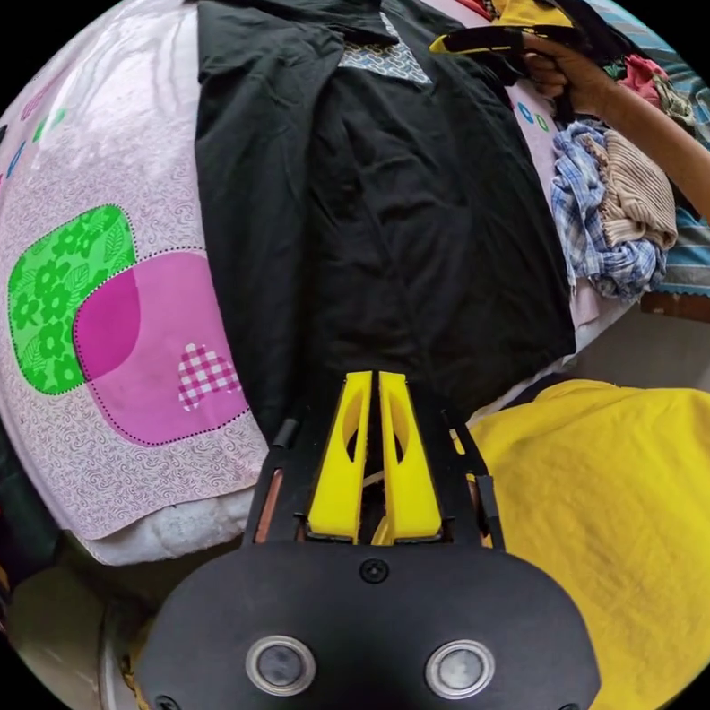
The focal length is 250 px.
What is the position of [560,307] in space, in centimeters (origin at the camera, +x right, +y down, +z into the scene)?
(31.6, -8.1, 30.7)

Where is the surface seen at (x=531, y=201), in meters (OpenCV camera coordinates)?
(0.250, -0.232, 0.273)

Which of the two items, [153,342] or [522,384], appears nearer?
[153,342]

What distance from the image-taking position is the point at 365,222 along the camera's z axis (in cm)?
20.8

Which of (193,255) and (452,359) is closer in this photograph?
(193,255)

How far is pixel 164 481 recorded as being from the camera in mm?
172

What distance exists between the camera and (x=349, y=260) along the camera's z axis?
20.7 cm

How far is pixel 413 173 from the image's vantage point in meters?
0.218

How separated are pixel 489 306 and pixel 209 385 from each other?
0.296 m

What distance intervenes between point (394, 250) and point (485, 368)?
6.65 inches

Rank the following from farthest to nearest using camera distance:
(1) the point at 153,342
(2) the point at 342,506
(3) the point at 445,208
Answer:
1. (3) the point at 445,208
2. (1) the point at 153,342
3. (2) the point at 342,506

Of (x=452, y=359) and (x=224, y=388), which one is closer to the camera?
(x=224, y=388)

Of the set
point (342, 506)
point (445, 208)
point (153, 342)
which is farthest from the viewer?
point (445, 208)

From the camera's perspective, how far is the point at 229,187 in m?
0.167

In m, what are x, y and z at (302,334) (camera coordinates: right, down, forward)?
(-0.042, -0.017, 0.201)

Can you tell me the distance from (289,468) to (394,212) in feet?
0.754

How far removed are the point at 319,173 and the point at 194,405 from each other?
0.725 feet

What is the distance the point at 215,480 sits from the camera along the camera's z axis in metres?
0.187

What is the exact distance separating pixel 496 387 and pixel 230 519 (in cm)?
33.7

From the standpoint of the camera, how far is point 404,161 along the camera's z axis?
0.699 ft

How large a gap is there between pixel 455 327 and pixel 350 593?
0.250m

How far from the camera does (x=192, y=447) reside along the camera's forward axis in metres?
0.178

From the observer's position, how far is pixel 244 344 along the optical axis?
0.186 metres
